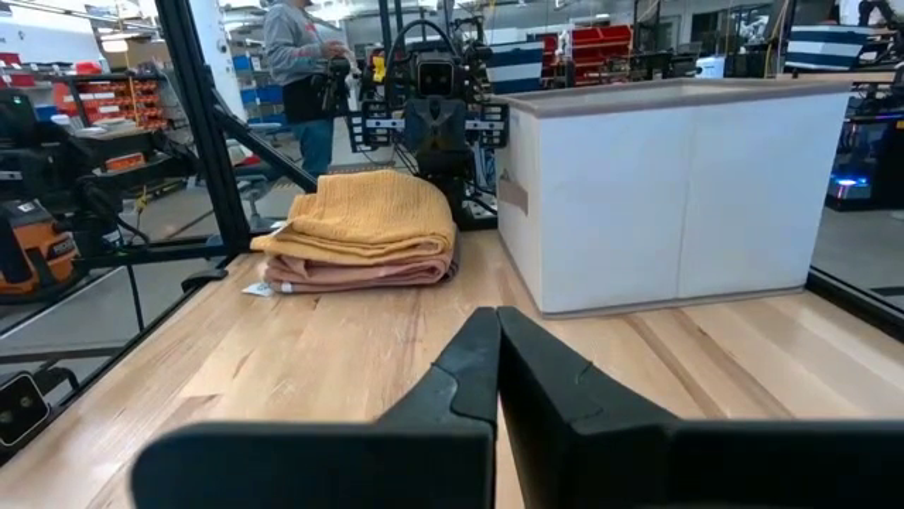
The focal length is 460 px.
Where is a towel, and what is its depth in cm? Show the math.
Location: (375, 218)
Endpoints: (284, 226), (450, 211)
Apparent size = sqrt((450 - 284)**2 + (226 - 211)**2) = 167 px
Actual size ~ 22.5 cm
Distance from the camera = focal length * actual size / apparent size = 460 * 22.5 / 167 = 62.0 cm
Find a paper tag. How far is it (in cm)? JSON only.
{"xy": [259, 289], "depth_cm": 61.8}
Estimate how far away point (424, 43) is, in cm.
60.6
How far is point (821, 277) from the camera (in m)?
0.487
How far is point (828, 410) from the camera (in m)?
0.311
